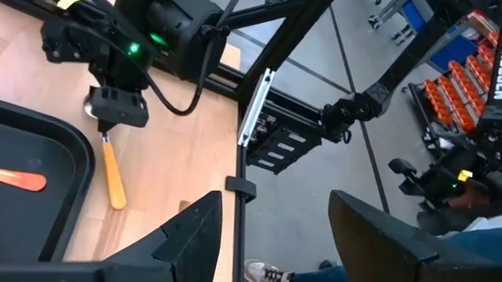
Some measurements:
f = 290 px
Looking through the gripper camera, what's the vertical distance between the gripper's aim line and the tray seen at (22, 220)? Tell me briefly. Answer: 119 millimeters down in the tool frame.
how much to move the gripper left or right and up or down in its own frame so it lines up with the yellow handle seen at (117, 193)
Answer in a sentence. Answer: It's 188 millimeters left and 121 millimeters down.
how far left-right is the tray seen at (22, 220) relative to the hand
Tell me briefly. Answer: Probably 263 millimeters left.
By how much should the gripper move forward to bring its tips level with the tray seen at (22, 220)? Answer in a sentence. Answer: I'd say 173 millimeters.
